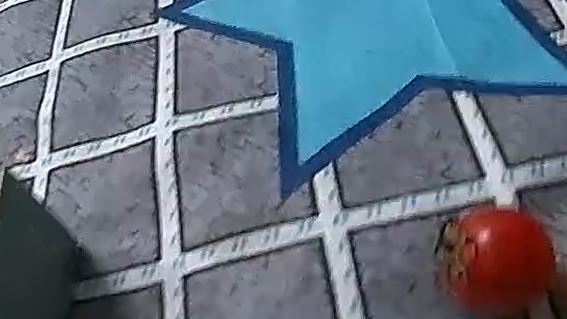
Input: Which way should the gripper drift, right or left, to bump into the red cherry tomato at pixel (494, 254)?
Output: Right.
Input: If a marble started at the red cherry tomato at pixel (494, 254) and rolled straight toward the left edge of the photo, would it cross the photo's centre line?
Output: Yes.
